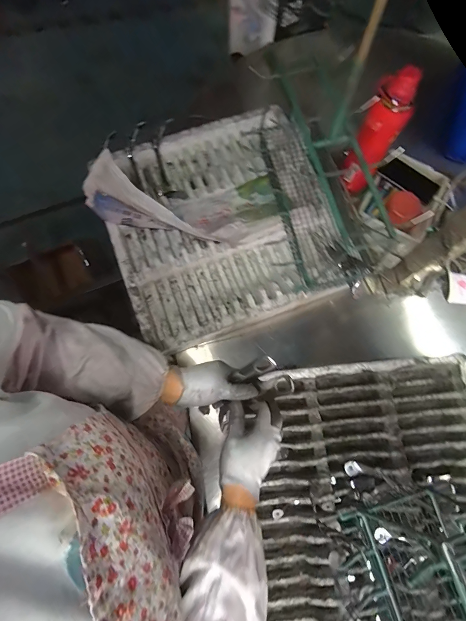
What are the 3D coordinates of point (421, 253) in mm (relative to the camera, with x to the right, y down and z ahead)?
(405, -122, 669)

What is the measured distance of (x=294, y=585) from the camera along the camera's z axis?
0.592 m

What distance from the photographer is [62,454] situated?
0.215m

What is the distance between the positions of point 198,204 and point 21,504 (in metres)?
0.706

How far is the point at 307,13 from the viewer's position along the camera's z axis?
0.962m

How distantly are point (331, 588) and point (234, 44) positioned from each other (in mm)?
1633

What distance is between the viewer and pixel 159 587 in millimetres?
223

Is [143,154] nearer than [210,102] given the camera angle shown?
Yes

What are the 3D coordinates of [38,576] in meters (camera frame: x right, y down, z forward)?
(-0.109, 0.149, 0.174)

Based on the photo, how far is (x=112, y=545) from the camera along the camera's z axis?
0.683 ft

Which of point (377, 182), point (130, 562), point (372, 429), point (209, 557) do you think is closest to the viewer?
point (130, 562)

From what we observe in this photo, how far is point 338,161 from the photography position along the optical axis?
32.36 inches

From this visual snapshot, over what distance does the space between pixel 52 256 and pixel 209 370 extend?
109.3 centimetres

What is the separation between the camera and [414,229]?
821mm

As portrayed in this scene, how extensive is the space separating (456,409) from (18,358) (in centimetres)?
79.3

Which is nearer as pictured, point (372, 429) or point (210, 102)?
point (372, 429)

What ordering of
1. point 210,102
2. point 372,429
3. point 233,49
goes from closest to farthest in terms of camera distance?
point 372,429, point 210,102, point 233,49

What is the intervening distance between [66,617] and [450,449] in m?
0.731

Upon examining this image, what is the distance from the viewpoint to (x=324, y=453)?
63.3 cm

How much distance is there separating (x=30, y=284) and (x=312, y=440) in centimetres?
116.0

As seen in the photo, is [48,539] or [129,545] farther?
[129,545]

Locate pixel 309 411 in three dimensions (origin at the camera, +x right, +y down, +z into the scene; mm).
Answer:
(162, 214, 654)

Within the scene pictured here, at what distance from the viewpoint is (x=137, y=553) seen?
0.723 ft
